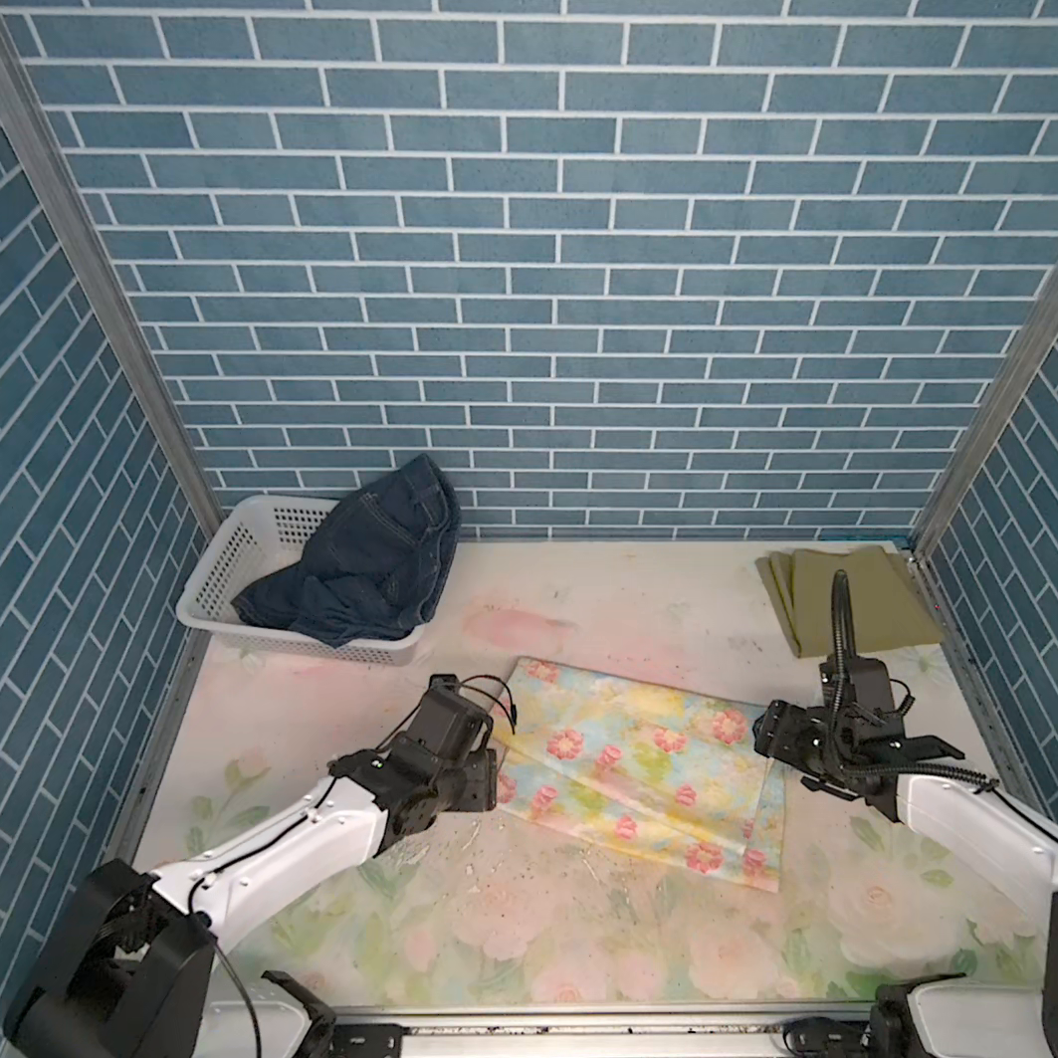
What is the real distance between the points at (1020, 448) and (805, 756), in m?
0.592
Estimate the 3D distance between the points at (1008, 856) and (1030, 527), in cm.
66.5
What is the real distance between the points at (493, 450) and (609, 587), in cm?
28.5
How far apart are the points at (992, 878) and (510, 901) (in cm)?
51.6
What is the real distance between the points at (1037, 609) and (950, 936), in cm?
45.2
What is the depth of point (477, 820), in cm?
92.4
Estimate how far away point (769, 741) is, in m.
0.845
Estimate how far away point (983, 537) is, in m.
1.125
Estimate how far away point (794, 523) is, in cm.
126.4
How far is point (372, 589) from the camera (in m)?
1.046
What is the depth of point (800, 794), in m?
0.952
